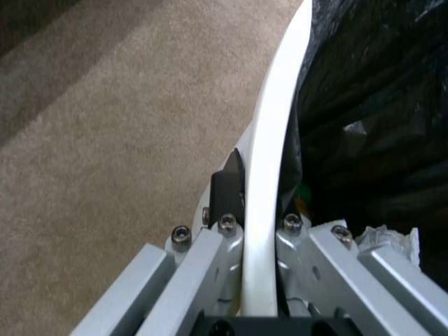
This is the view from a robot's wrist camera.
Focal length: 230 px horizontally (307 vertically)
How far is the trash bin at x=268, y=154 to the surface at x=81, y=98? Tell me briefly.
Answer: Estimated: 17.7 inches.
How far is the surface at x=296, y=70 to the surface at x=189, y=190? Tell me briefly.
Answer: Estimated: 13.4 inches.
How far is the surface at x=182, y=73 to the surface at x=238, y=273? Tell me briefly.
Answer: Estimated: 18.1 inches.
How far is the surface at x=38, y=198 to the surface at x=305, y=44? Tell me briefly.
Answer: Estimated: 16.3 inches.
what is distance of the trash bin at x=268, y=154 to the camera
Tell me briefly.
Answer: Around 3.3 inches.
Give me the range from the camera to the surface at x=189, y=190. Tell me briefly.
Answer: Depth: 16.3 inches.
Along the viewing direction, how far away is the surface at x=38, y=198? Tell me briefly.
Answer: Approximately 13.9 inches.
How much further from the lens than the surface at x=305, y=44 is the surface at x=81, y=98? Tell me briefly.
Answer: It's 12.8 inches farther away.
